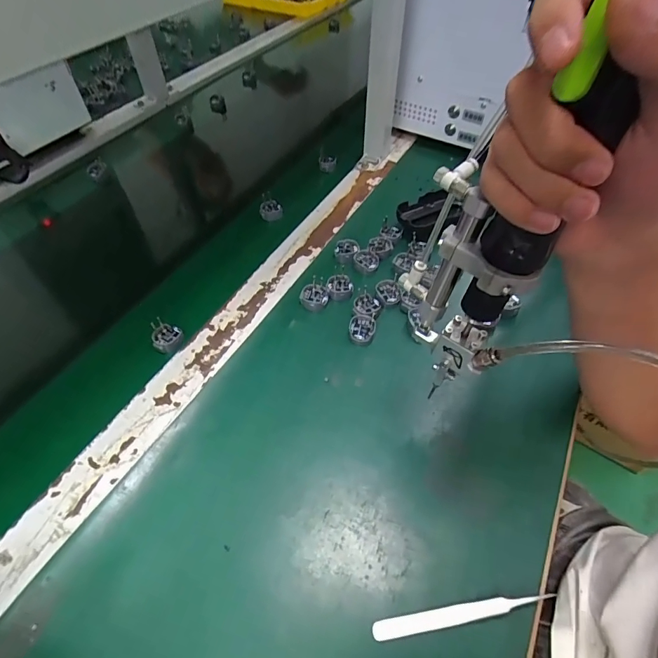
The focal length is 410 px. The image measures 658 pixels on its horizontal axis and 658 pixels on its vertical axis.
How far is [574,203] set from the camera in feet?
0.537

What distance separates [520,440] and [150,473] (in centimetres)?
29.8

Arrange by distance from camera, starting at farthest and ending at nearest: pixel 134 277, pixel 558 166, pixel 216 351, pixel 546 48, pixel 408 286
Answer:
pixel 134 277 > pixel 216 351 > pixel 408 286 > pixel 558 166 > pixel 546 48

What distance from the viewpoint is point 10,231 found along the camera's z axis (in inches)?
24.84

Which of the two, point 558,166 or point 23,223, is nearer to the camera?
point 558,166

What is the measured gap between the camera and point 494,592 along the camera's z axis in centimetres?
26.7

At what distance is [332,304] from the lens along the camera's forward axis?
426mm

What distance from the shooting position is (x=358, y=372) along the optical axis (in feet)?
1.234

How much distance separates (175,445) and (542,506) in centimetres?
29.0

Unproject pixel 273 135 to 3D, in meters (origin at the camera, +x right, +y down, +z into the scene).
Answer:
(-0.128, -0.442, 0.938)

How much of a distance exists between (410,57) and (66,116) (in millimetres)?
530

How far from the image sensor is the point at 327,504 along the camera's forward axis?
0.302m

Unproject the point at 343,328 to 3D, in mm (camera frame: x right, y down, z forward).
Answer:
(14, 0, 411)

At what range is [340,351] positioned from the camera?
0.395 m

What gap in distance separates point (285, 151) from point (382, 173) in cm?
44.1

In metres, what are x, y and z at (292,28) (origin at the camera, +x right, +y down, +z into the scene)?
(-0.092, -0.767, 1.047)

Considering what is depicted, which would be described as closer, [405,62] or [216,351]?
[216,351]

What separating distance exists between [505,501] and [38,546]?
13.50 inches

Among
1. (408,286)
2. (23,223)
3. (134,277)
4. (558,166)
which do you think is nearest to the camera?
(558,166)

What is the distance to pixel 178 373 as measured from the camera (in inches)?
14.88

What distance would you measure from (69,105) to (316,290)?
54.2 cm

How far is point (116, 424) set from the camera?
347 millimetres
